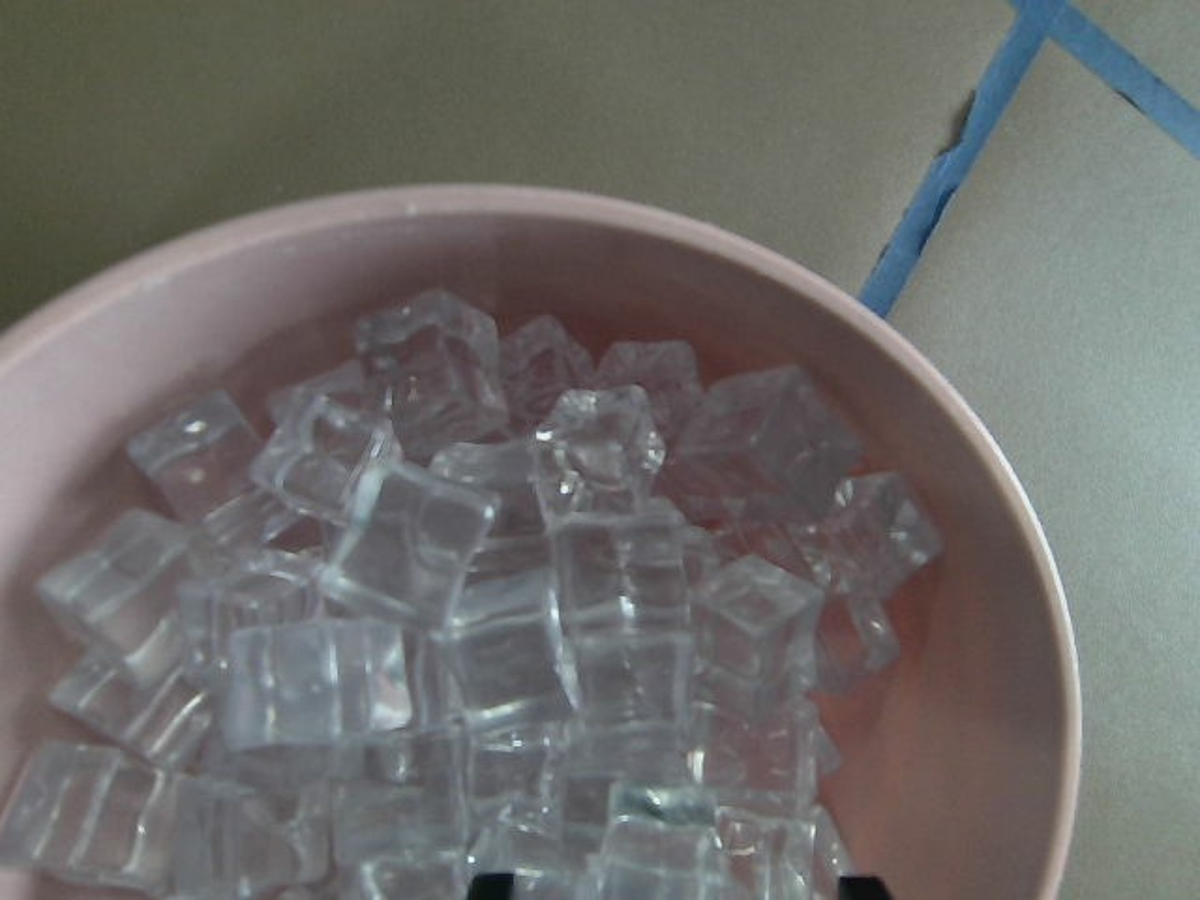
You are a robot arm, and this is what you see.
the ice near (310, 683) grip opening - 2.0 centimeters.
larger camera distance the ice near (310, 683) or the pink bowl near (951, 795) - The pink bowl.
